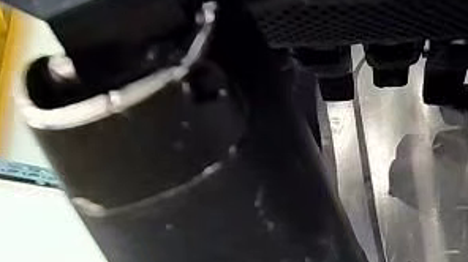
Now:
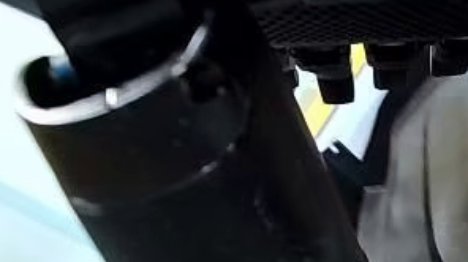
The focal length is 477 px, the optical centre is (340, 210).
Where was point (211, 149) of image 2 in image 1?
on the gripper
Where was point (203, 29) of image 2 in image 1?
on the gripper
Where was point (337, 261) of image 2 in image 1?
on the gripper
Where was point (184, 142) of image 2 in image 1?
on the gripper
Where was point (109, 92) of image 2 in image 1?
on the gripper
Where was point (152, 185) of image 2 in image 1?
on the gripper
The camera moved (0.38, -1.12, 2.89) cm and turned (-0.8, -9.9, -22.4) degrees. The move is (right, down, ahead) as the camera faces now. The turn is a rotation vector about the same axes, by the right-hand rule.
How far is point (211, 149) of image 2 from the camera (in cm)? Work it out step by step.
In image 1: it moves with the camera, so can't triangulate
Depth ~ 5.2 cm
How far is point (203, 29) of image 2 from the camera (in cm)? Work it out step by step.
In image 1: it moves with the camera, so can't triangulate
Depth ~ 5.0 cm
